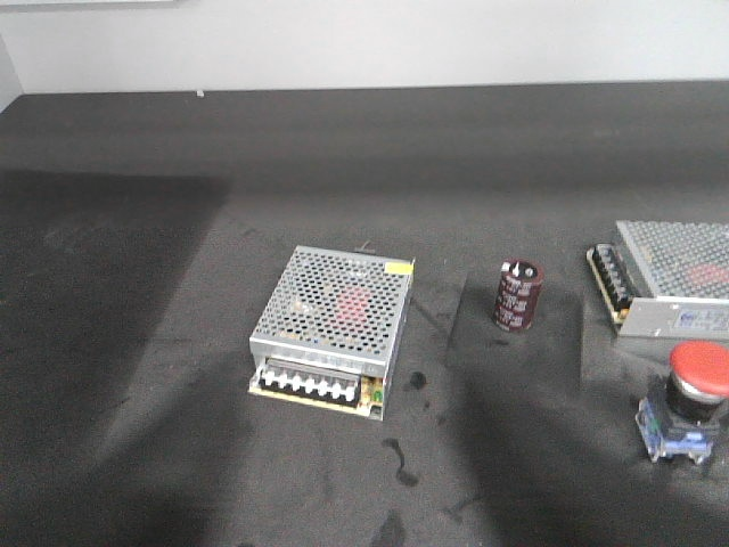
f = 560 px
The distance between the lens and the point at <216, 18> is 77.0cm.
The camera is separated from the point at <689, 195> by 58.6cm.
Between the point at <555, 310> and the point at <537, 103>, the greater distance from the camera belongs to the point at <537, 103>.
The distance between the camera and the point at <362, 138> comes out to 70.3cm.
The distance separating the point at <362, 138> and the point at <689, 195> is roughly 36.4cm.
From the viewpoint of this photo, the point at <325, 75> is 82.1cm away.
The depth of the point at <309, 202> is 59.1cm.
